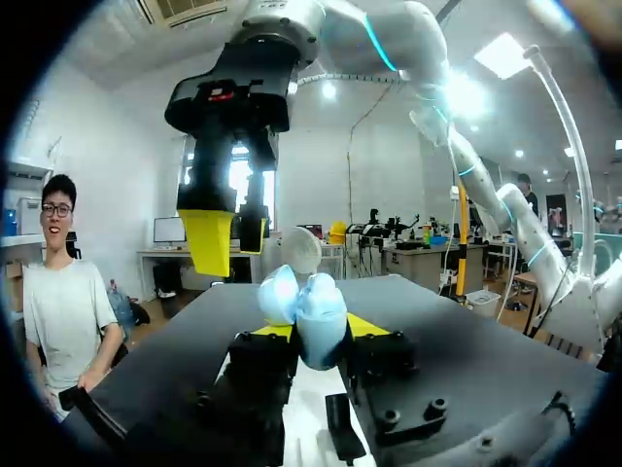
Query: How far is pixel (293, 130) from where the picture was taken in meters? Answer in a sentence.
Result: The depth is 2.77 meters.
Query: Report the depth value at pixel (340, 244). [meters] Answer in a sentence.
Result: I'd estimate 2.27 meters.
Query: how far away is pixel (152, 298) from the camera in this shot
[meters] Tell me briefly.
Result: Looks like 2.08 meters.
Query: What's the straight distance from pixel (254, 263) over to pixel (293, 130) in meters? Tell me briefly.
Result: Approximately 2.02 meters.
